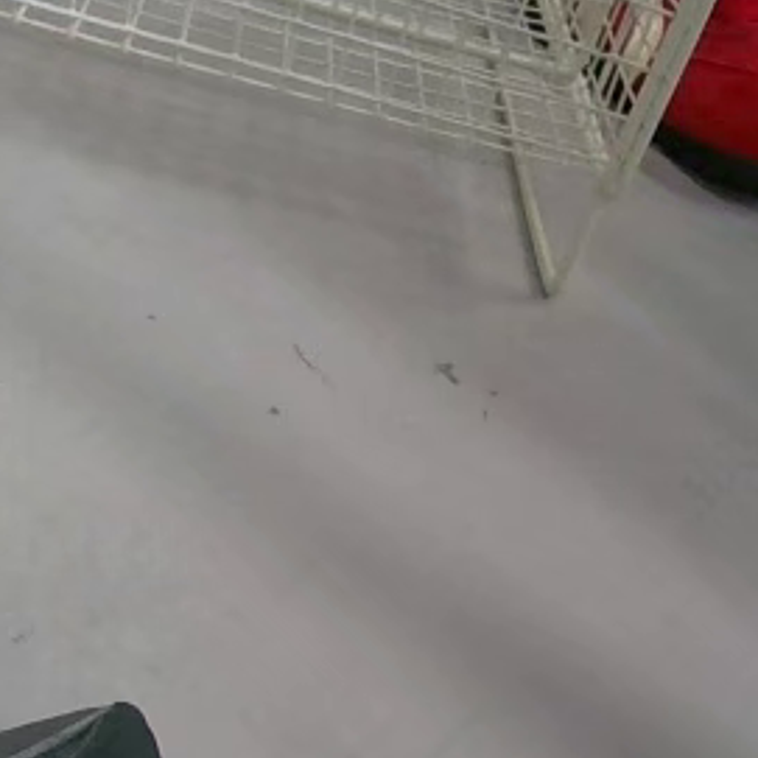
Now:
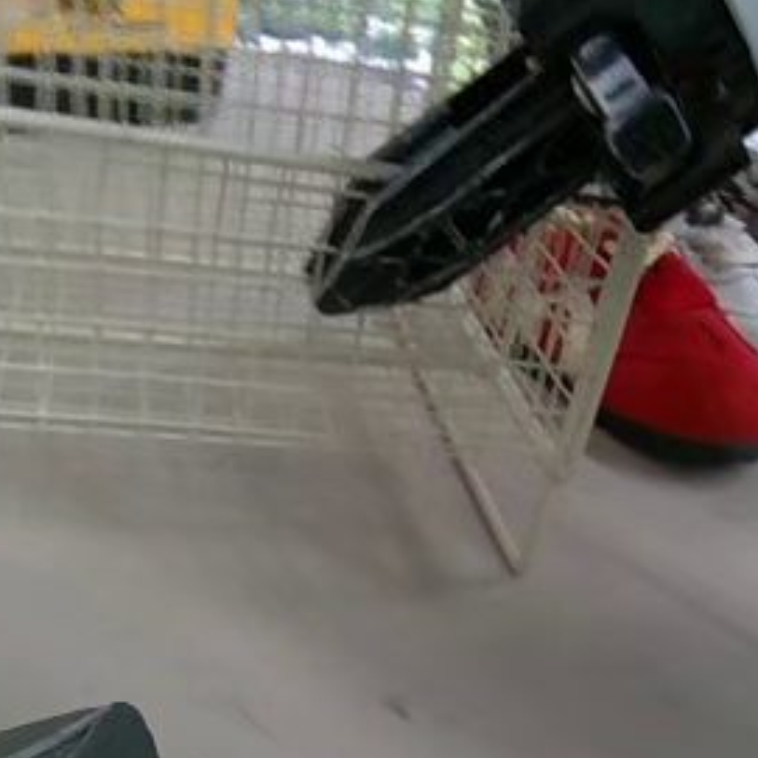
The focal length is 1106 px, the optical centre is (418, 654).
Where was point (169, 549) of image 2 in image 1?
[227, 197]
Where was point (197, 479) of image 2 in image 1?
[253, 131]
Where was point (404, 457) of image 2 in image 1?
[459, 139]
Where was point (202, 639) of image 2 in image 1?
[265, 288]
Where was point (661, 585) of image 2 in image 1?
[707, 300]
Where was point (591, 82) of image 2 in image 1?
out of view
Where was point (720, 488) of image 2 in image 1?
out of view
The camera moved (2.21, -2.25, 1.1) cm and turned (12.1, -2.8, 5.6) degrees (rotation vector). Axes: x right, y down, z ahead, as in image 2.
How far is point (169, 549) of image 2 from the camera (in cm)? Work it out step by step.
Match in image 1: (227, 197)
Lens distortion: small
Corrected for the turn = (227, 197) rotated by (-12.1, 2.8, -5.6) degrees = (262, 470)
Disparity in x = 262 − 169 = 93 px
Pixels from centre = 262 − 418 = -156 px
Depth = (focal length × move right − pixels from centre × move ahead) ÷ disparity = (1106 × 2.21 − (-156) × 1.1) ÷ 93 = (2444.26 − (-171.6)) ÷ 93 = 2615.86 ÷ 93 = 28.1 cm
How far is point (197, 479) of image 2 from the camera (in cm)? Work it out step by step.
Match in image 1: (253, 131)
Lens distortion: small
Corrected for the turn = (253, 131) rotated by (-12.1, 2.8, -5.6) degrees = (282, 411)
Disparity in x = 282 − 197 = 85 px
Pixels from centre = 282 − 418 = -136 px
Depth = (focal length × move right − pixels from centre × move ahead) ÷ disparity = (1106 × 2.21 − (-136) × 1.1) ÷ 85 = (2444.26 − (-149.6)) ÷ 85 = 2593.86 ÷ 85 = 30.5 cm
